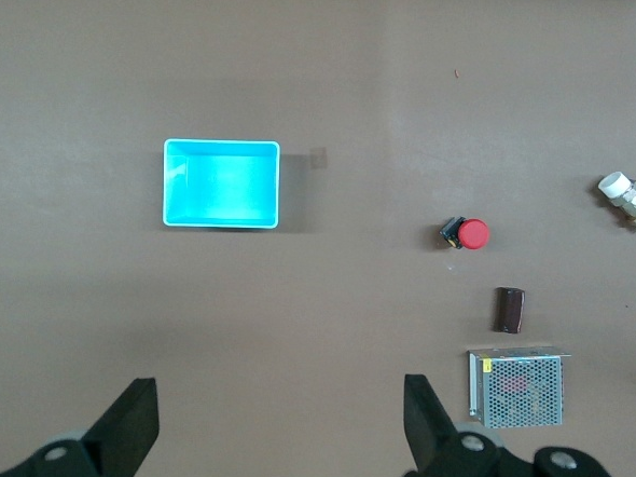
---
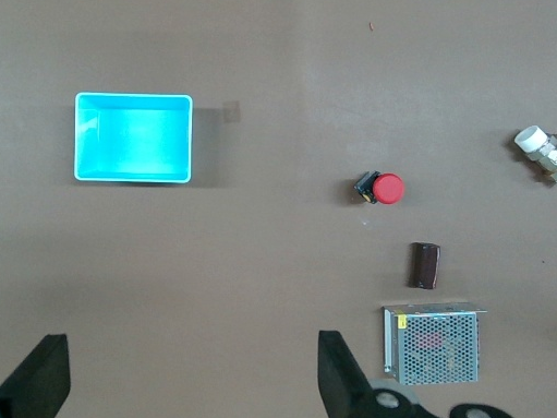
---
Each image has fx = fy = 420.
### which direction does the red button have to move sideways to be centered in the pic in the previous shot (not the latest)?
left

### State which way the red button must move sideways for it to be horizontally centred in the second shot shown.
left

